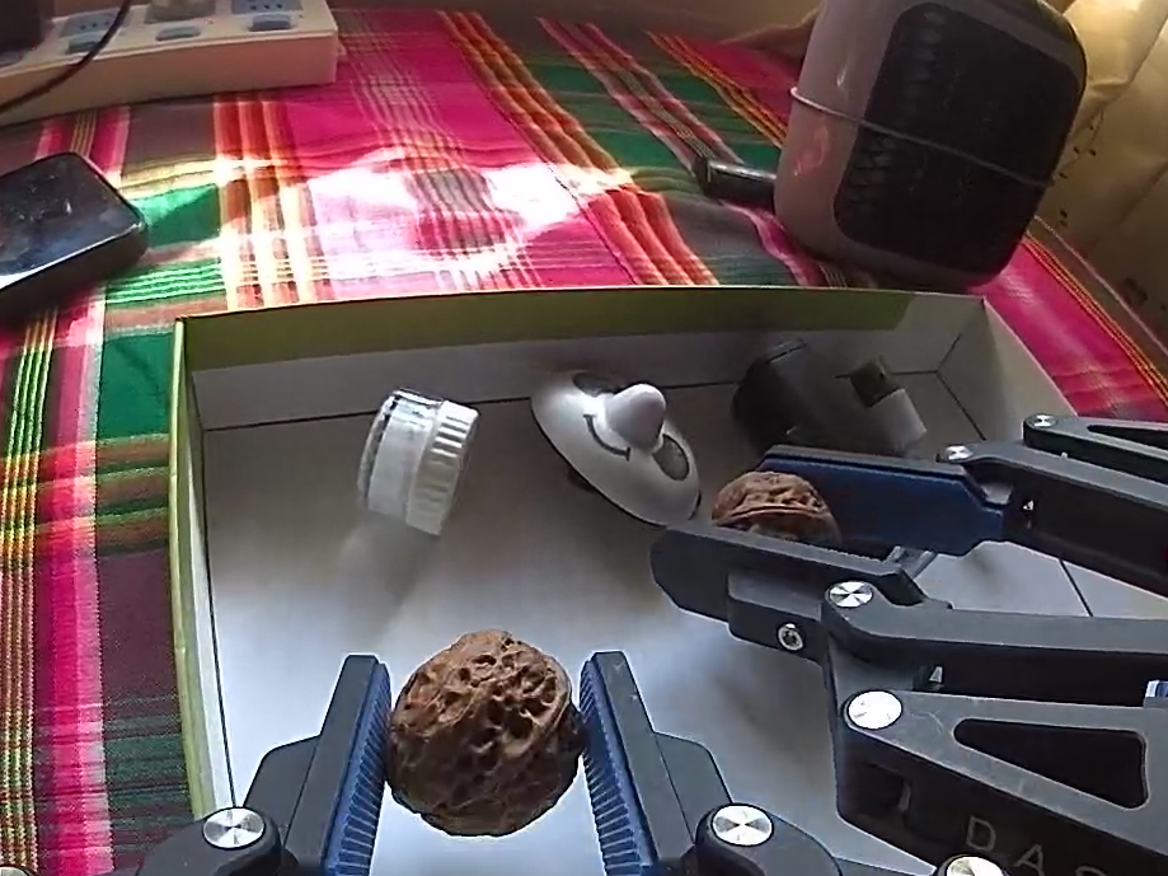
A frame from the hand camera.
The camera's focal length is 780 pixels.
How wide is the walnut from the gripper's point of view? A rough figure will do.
About 3 centimeters, judging by the image.
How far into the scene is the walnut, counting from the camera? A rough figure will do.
Its depth is about 10 centimeters.
